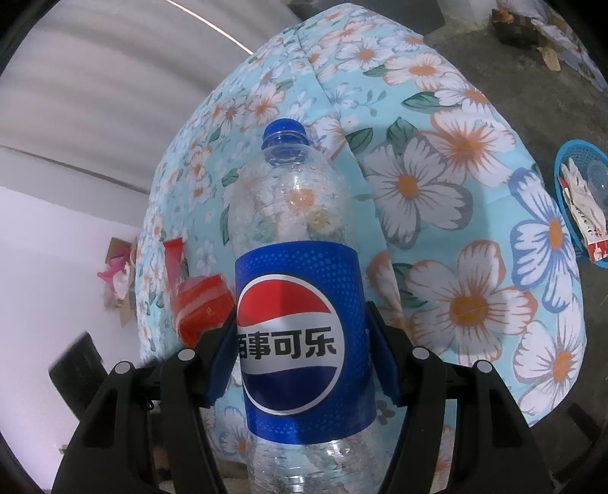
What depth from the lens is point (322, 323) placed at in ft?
0.269

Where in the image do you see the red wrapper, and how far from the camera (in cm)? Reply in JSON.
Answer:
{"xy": [201, 304], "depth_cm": 18.9}

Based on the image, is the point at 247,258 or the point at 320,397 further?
the point at 247,258

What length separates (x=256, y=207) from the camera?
10.3cm

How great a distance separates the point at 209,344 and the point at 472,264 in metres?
0.129

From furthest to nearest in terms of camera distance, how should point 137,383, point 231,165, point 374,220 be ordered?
point 231,165, point 374,220, point 137,383

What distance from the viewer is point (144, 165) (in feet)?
3.548

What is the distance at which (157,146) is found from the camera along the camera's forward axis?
3.375ft

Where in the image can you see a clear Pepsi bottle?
[292, 212]

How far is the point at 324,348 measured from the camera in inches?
3.12

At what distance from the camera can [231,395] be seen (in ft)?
0.554

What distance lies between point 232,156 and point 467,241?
241 millimetres

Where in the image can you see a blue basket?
(581,201)

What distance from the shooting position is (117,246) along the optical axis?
109.7 centimetres

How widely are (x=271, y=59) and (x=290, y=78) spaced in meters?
0.096

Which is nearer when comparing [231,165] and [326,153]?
[326,153]

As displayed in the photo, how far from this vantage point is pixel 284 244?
0.302ft

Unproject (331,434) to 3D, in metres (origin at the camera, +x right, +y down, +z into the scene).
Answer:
(0.011, 0.068, 0.067)

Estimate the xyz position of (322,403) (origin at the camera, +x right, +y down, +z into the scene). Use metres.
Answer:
(0.008, 0.055, 0.072)

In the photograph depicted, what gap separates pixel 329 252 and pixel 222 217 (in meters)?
0.160
